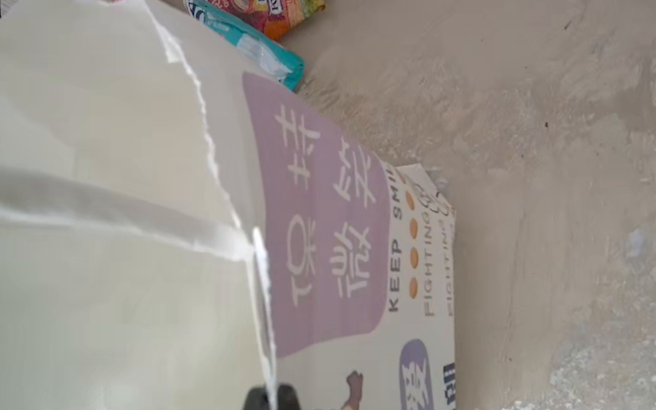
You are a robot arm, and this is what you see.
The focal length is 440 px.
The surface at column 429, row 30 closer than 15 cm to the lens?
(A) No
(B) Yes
(A) No
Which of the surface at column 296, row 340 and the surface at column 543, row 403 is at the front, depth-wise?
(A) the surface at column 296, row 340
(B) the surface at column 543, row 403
(A) the surface at column 296, row 340
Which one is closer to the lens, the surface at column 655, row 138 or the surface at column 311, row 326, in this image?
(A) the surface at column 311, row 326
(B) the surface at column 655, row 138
(A) the surface at column 311, row 326
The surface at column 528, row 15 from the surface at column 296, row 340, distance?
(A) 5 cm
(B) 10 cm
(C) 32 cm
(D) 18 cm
(C) 32 cm
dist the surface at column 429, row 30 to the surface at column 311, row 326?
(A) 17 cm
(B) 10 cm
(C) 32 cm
(C) 32 cm
